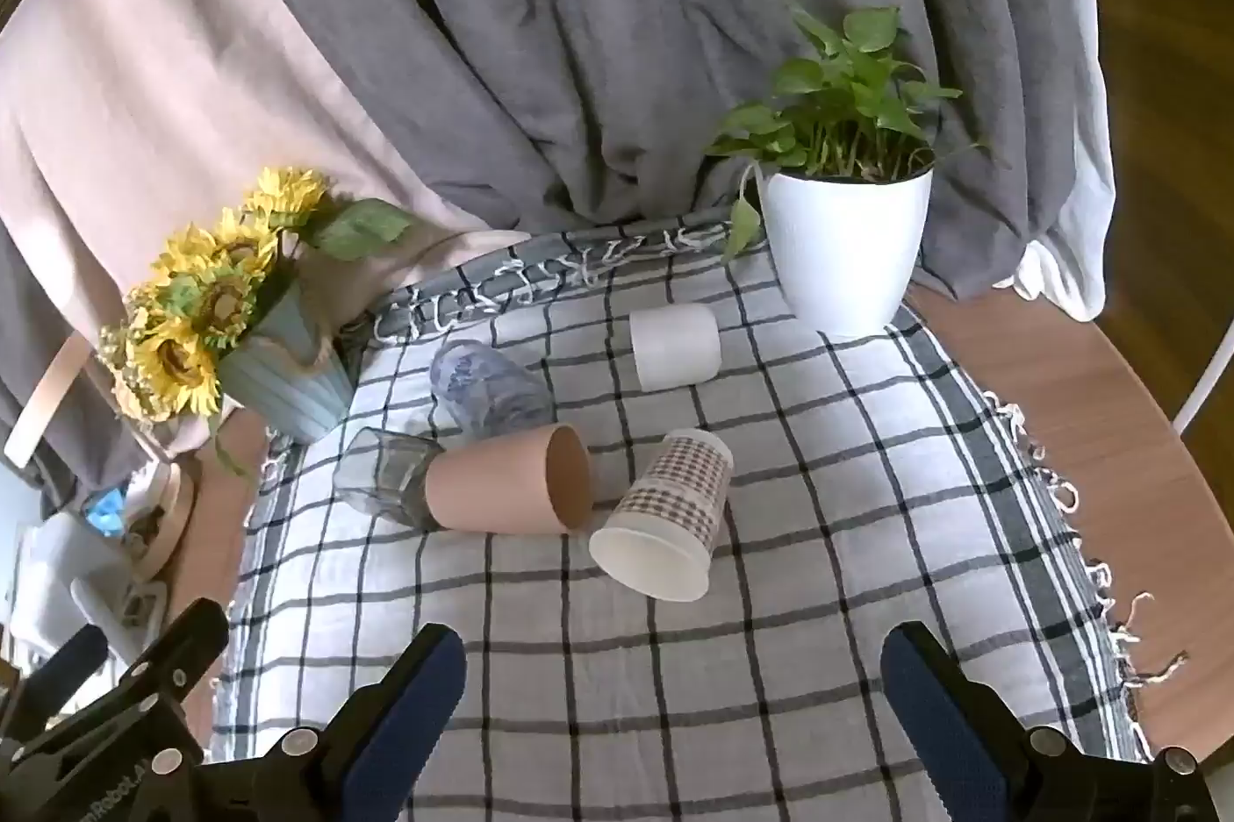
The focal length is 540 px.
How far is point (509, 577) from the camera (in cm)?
36.4
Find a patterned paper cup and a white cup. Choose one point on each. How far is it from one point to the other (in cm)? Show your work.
Patterned paper cup: at (656, 537), depth ≈ 28.5 cm
White cup: at (676, 346), depth ≈ 39.5 cm
Difference across the image ≈ 12.9 cm
Depth difference = 39.5 - 28.5 = 11.0 cm
Distance = sqrt(difference across the image^2 + depth difference^2) = sqrt(12.9^2 + 11.0^2) = 17.0 cm
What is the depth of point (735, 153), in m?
0.327
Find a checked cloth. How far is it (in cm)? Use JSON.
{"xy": [647, 782], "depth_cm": 27.1}
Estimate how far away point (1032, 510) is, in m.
0.314
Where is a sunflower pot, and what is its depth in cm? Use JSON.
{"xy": [286, 375], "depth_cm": 42.2}
